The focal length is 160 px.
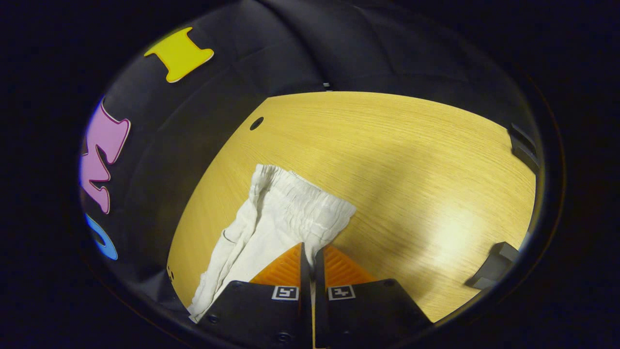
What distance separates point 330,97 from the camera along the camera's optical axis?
0.28m

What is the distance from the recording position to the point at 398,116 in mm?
173

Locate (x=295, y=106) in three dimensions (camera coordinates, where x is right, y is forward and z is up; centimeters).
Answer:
(-3.7, 33.8, 19.8)

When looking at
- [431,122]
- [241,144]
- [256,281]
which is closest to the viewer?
[256,281]

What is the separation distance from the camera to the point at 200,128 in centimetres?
39.5

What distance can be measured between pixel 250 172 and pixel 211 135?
316 millimetres

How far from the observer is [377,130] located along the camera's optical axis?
18.0cm

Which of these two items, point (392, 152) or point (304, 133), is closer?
point (392, 152)

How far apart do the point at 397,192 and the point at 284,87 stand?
0.61m

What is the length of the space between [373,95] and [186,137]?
53.2cm

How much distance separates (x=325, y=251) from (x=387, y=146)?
0.14 metres

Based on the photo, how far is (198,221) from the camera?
13.22 inches

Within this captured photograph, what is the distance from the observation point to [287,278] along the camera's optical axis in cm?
7.5

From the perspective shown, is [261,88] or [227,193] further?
[261,88]

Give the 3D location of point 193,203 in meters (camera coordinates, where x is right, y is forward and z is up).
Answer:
(-0.407, 0.419, -0.097)

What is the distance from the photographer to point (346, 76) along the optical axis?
456mm

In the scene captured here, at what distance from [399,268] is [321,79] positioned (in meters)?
0.70

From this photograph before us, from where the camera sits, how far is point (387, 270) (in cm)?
9.7

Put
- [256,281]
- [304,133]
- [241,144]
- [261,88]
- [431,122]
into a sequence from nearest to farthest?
[256,281] < [431,122] < [304,133] < [241,144] < [261,88]

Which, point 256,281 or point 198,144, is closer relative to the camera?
point 256,281

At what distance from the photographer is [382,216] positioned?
0.421 feet

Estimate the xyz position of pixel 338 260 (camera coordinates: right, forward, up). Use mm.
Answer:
(20, 97, -66)

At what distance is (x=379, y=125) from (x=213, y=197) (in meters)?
0.40
